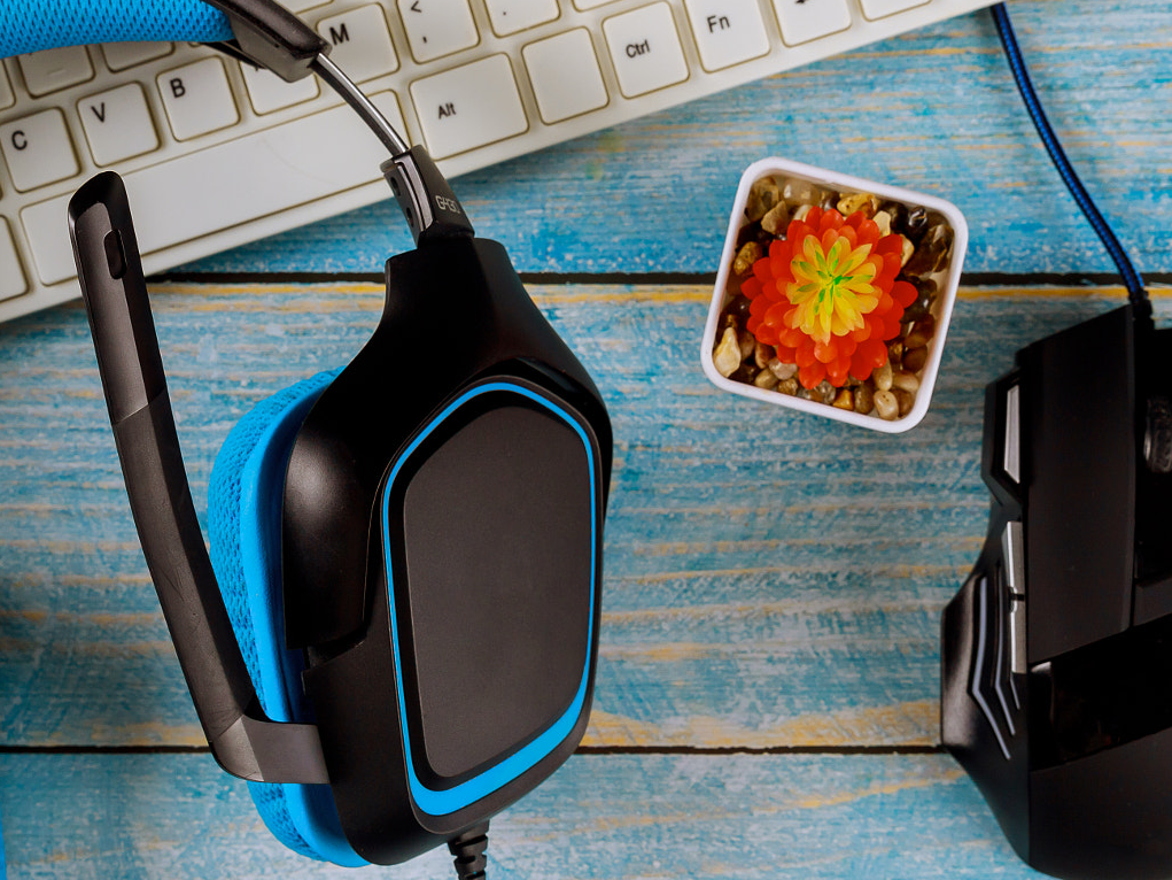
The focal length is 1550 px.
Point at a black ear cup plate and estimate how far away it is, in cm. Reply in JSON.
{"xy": [494, 580], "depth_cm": 31.6}
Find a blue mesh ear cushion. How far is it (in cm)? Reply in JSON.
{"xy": [262, 601], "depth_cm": 31.1}
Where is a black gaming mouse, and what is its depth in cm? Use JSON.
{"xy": [1131, 599], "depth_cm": 35.3}
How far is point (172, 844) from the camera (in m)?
0.411
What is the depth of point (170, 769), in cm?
41.0
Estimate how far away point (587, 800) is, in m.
0.412
